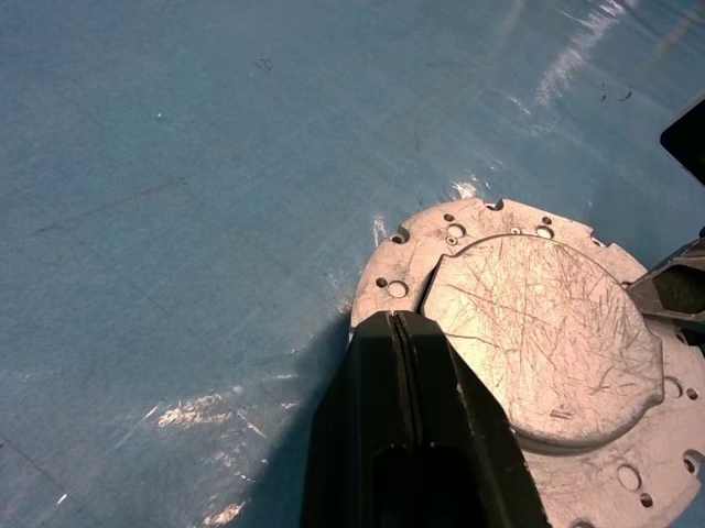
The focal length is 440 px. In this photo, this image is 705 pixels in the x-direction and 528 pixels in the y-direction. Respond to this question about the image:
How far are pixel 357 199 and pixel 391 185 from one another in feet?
0.059

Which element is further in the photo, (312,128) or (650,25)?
(650,25)

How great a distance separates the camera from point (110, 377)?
0.108 m

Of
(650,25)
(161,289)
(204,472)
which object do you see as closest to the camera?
(204,472)

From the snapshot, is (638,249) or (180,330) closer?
(180,330)

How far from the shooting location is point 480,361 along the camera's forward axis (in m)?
0.099

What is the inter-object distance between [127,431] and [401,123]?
16.0cm

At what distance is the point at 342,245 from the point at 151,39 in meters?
0.126

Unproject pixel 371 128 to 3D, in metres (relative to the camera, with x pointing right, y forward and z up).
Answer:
(0.008, 0.190, 0.062)

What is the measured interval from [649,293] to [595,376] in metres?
0.032

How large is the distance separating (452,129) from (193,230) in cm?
12.6

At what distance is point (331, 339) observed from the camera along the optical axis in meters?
0.134

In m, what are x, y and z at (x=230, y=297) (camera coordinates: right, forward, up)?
(-0.037, 0.132, -0.008)

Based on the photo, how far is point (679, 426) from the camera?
102mm

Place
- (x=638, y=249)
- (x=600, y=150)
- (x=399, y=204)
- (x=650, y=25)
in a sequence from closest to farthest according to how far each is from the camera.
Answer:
1. (x=399, y=204)
2. (x=638, y=249)
3. (x=600, y=150)
4. (x=650, y=25)

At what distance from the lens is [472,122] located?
0.206 metres

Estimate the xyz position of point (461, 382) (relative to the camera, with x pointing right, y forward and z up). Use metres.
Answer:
(0.018, 0.072, -0.019)

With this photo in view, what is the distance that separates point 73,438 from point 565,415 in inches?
4.37

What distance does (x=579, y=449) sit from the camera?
95 mm

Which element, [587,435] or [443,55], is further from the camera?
[443,55]

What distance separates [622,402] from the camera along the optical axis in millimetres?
99

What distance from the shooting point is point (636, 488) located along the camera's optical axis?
3.71 inches

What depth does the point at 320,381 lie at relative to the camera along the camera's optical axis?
0.127 m
